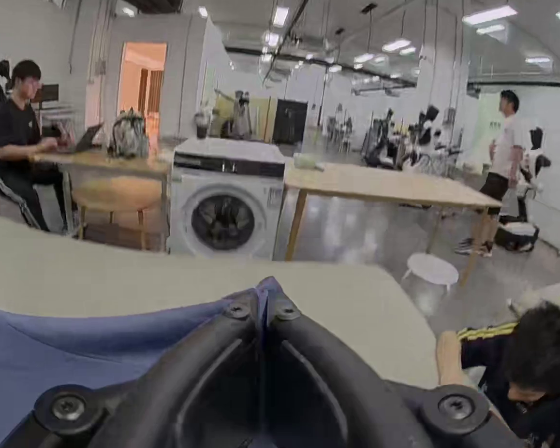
Along the camera's viewing axis, the spot at [373, 185] is 6 ft out.
Along the camera's viewing axis, the spot at [61, 155] is 4 ft out.
Along the camera's viewing axis, the spot at [66, 204] is 5 ft out.
Along the camera's viewing axis, the spot at [202, 136] is 6 ft out.
Along the camera's viewing axis, the spot at [361, 288] is 3 ft out.
Along the camera's viewing axis, the spot at [235, 65] is 24 ft out.
Looking through the camera, the spot at [466, 220] is about 12 ft away.
The segment joining the spot at [373, 185] and the spot at [466, 220] has a length of 10 ft.
